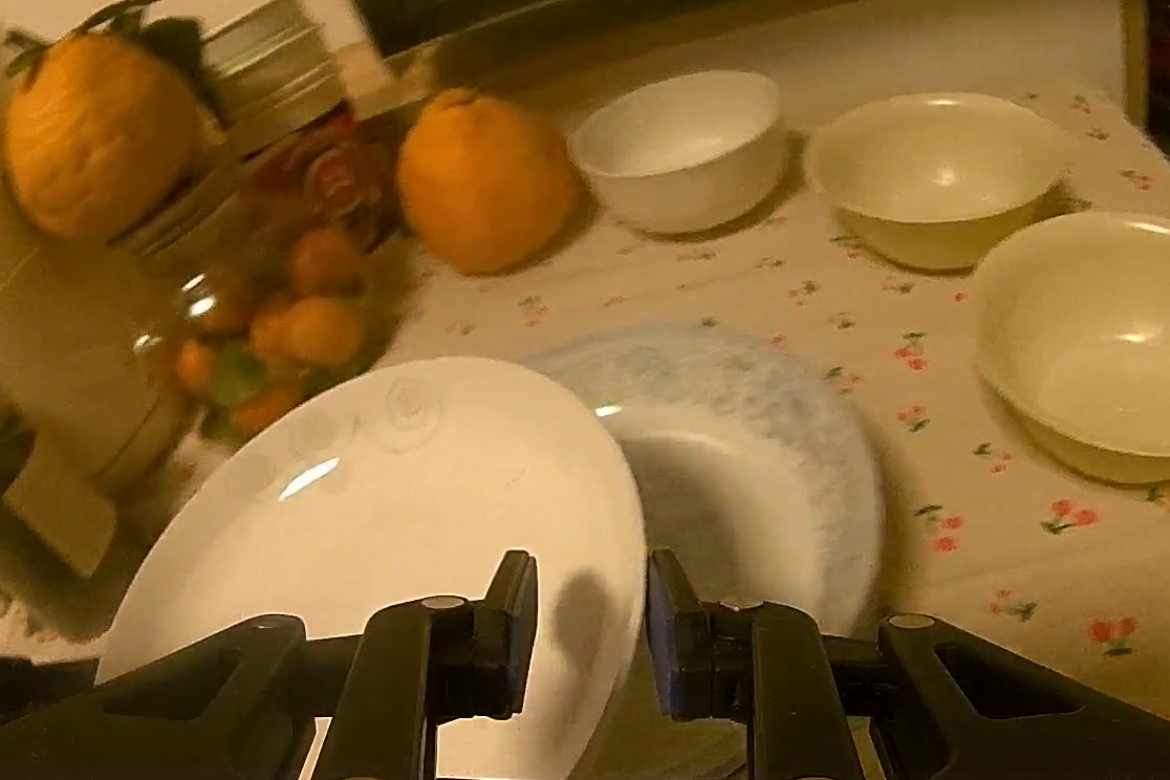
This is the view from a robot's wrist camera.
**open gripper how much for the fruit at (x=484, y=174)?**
Looks like 9.5 cm.

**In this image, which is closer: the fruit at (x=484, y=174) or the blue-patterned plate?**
The nearer one is the blue-patterned plate.

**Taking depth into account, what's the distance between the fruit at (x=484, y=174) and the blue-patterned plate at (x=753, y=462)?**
My estimate is 21.0 cm.

